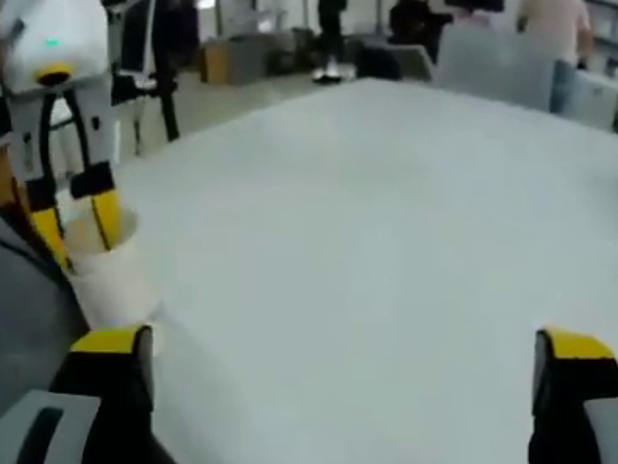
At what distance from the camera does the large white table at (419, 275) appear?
The camera sees the large white table at (419, 275) at a depth of 33.4 cm.
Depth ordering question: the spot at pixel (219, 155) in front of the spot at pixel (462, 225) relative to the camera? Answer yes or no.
No.
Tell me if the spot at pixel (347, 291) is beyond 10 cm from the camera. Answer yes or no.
Yes.
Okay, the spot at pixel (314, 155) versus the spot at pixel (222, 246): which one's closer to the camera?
Weighing the spot at pixel (314, 155) against the spot at pixel (222, 246) for camera distance, the nearer is the spot at pixel (222, 246).
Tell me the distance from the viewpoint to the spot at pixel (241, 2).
The camera sees the spot at pixel (241, 2) at a depth of 473.3 cm.
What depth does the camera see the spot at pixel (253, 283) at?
From where the picture was taken, the spot at pixel (253, 283) is about 34.4 cm away.
